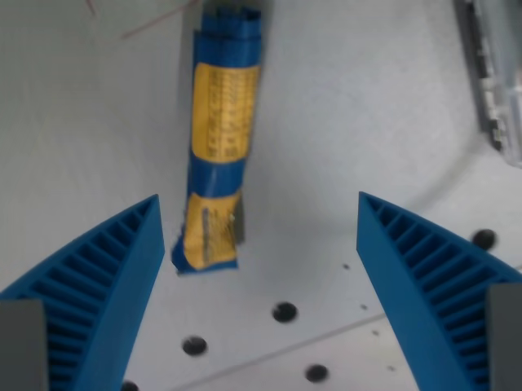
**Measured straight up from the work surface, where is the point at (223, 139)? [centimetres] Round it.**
Approx. 4cm

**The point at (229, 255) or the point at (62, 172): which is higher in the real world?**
The point at (229, 255)

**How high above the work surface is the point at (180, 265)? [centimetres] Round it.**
Approx. 3cm

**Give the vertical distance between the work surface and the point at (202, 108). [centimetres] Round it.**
Approx. 3cm

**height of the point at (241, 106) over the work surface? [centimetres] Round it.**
Approx. 3cm

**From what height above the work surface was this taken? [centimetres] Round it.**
Approx. 28cm

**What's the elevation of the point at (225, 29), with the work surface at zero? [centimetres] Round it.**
Approx. 3cm

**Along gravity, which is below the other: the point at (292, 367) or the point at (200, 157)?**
The point at (292, 367)

